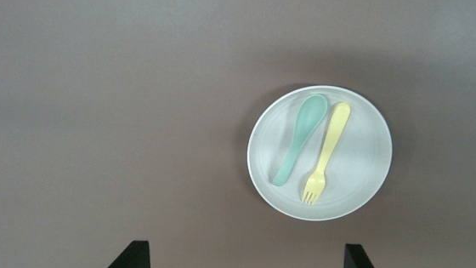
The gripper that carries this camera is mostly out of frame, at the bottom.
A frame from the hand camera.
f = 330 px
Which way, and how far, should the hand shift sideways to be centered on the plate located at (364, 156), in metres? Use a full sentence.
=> Lining my fingers up with the plate located at (364, 156) takes a sideways move of 0.148 metres right.
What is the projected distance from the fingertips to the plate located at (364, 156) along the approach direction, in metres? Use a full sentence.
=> The fingertips would draw level with the plate located at (364, 156) after a forward move of 0.315 metres.
